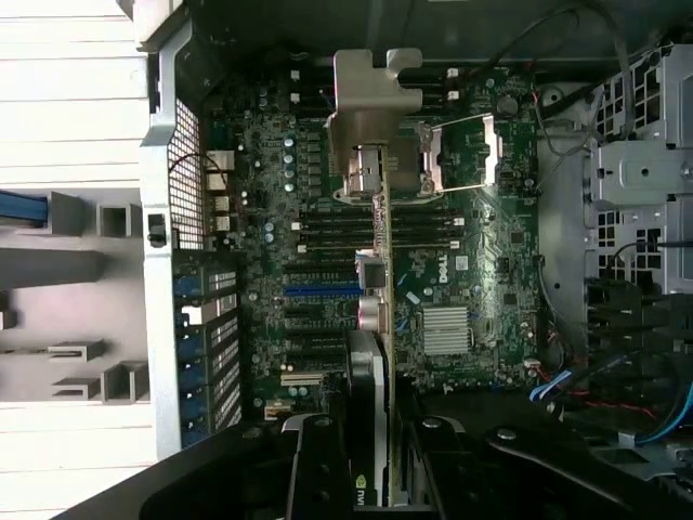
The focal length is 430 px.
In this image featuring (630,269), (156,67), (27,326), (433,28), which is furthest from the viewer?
(27,326)

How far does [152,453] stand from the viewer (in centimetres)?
42.0

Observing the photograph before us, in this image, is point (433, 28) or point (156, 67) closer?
point (156, 67)

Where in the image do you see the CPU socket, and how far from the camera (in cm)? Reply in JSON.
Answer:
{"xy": [466, 152], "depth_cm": 40.1}

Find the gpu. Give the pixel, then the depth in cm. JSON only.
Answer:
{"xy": [368, 369], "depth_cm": 13.8}

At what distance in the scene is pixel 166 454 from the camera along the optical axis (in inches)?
9.86

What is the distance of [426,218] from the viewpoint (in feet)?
1.307

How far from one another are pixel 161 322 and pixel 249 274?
153 millimetres

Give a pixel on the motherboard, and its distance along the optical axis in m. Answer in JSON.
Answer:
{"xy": [466, 261], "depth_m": 0.403}

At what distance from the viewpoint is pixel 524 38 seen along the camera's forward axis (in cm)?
35.1

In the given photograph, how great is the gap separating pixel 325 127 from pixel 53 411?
1.269 feet

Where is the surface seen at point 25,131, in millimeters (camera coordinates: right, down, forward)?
(-313, -131, 412)

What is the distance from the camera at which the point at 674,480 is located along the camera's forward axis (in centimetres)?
29.0

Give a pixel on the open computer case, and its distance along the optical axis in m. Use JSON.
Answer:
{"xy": [162, 163], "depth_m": 0.248}

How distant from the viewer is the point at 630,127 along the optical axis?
0.327 metres

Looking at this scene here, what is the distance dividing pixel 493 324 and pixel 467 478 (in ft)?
1.134

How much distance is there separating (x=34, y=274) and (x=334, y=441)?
1.069 feet

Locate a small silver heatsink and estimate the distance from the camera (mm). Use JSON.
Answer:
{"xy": [446, 328], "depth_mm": 400}

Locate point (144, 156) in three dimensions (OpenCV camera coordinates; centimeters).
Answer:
(-11.7, -6.4, 24.7)

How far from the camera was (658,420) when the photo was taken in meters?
0.327

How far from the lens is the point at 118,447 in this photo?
421 mm

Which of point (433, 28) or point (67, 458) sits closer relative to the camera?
point (433, 28)
